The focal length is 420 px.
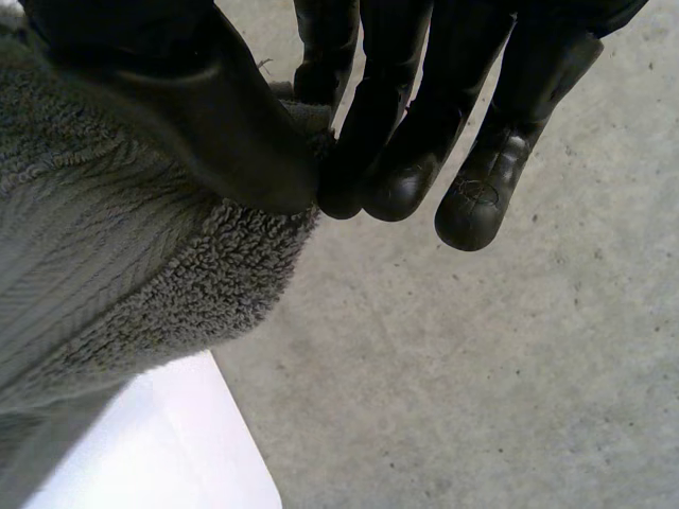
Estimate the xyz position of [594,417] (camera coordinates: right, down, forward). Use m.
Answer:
(0.405, 0.260, 0.647)

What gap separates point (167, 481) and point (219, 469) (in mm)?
112

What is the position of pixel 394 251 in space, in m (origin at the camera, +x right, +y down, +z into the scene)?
(0.096, 0.001, 0.689)

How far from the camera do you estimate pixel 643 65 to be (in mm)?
617

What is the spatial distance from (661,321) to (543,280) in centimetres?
18.0

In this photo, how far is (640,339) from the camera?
0.631m

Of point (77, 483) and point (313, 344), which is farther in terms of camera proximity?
point (313, 344)

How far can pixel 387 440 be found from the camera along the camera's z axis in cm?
70.5

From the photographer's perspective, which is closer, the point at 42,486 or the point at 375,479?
the point at 42,486

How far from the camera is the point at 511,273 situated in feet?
2.161

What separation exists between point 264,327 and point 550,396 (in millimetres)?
480

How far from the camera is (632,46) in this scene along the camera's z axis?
61.8 centimetres

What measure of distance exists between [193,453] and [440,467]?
397mm

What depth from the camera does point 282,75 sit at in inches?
27.67

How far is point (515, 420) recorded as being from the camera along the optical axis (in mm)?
668

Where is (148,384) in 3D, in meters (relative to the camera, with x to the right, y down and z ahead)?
(-0.257, 0.182, 0.568)

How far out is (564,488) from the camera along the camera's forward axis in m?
0.659

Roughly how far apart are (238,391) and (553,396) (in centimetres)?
52.7

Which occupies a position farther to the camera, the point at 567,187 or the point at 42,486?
the point at 567,187

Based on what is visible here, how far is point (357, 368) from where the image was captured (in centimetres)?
70.9

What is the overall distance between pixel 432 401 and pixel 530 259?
0.280 metres
